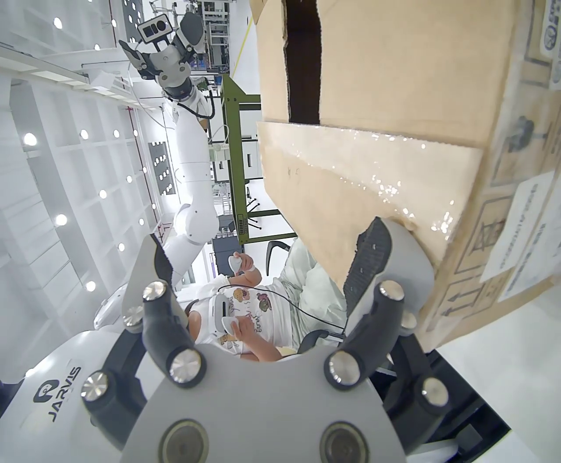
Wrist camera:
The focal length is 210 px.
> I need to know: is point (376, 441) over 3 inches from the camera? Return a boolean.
False
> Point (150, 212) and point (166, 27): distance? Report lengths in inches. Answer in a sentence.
The real-world distance between point (150, 212) and point (166, 27) is approximately 296.9 inches.
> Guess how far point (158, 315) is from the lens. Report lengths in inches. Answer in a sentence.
Point (158, 315) has a depth from the camera of 2.7 inches.
